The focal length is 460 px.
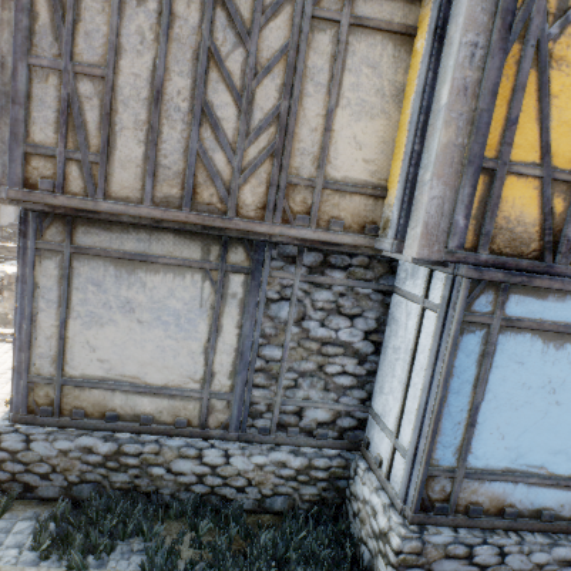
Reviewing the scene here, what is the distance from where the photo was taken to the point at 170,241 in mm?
5832

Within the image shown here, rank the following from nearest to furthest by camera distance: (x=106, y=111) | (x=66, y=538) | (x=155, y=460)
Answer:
(x=106, y=111)
(x=66, y=538)
(x=155, y=460)

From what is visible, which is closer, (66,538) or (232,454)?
(66,538)

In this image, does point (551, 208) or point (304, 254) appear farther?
point (304, 254)

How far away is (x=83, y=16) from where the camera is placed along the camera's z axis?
15.4 ft

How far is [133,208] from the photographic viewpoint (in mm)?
5076

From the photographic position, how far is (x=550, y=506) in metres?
5.63

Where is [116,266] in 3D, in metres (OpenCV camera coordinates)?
(-2.22, -0.24, 5.76)

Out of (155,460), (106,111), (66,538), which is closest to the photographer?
(106,111)

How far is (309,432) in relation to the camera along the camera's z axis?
6652 millimetres

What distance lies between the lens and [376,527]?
18.4 ft

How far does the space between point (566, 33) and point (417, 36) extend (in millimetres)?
1412

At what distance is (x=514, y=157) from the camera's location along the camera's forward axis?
16.0 ft

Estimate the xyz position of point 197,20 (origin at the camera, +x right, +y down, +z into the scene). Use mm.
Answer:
(-974, -2861, 4909)

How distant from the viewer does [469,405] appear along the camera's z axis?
5.20 meters

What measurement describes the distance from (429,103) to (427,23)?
919mm

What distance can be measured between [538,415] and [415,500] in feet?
5.57

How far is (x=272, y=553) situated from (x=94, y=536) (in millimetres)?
2206

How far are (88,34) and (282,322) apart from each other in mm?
4091

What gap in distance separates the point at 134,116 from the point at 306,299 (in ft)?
10.3

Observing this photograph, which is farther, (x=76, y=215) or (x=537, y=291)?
(x=76, y=215)

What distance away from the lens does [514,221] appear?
4.99m

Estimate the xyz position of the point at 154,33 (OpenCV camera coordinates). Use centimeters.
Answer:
(-143, -271, 485)
